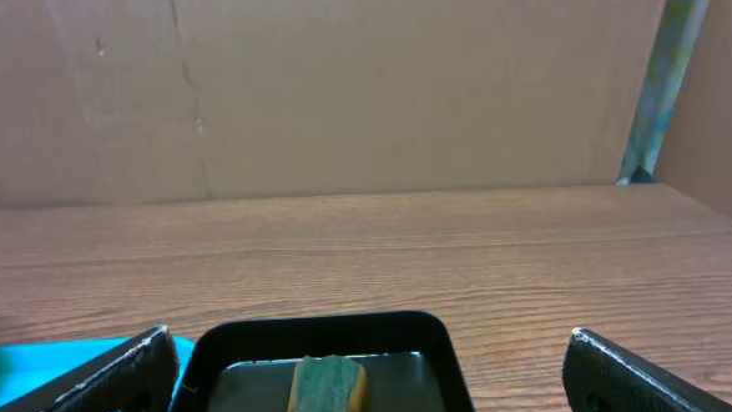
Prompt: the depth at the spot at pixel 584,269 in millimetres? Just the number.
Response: 450

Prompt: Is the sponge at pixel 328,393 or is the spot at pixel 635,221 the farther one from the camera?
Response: spot at pixel 635,221

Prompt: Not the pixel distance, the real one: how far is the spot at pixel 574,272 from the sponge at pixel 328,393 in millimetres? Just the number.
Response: 310

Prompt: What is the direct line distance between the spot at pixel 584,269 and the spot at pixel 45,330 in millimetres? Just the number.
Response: 548

